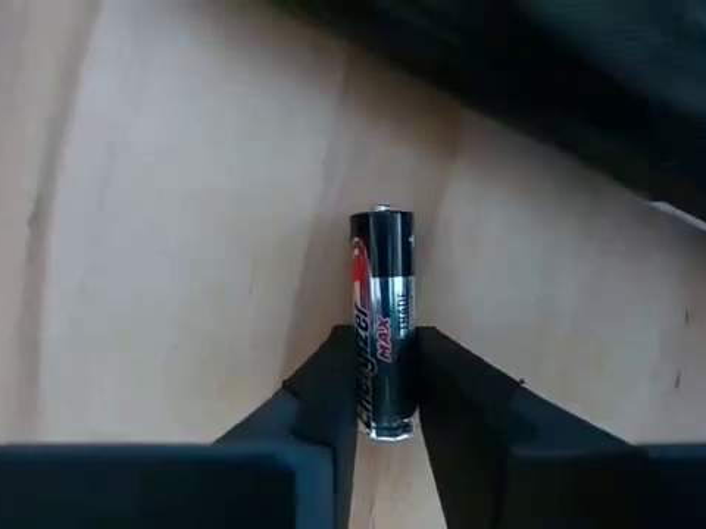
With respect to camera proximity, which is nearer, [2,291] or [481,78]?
[481,78]

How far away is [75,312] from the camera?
118 mm

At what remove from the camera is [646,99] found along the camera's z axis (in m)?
0.09

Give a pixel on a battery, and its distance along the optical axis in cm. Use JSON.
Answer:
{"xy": [381, 318], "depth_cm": 9.9}

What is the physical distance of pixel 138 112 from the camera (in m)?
0.12

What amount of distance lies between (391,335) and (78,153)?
0.299ft

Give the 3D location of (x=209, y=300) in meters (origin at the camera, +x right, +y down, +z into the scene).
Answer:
(-0.036, 0.009, 0.118)

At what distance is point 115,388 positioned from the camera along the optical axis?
0.12 metres

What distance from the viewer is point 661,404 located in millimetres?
117

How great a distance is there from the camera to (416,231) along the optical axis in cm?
11.9

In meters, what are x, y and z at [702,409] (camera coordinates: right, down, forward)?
(0.086, 0.036, 0.117)

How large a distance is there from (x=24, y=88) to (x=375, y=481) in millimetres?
133

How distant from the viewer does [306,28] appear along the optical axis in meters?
0.12

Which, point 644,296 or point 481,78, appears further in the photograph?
point 644,296

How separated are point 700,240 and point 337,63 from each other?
101mm

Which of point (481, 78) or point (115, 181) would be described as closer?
point (481, 78)

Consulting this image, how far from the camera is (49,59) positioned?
12.0 centimetres
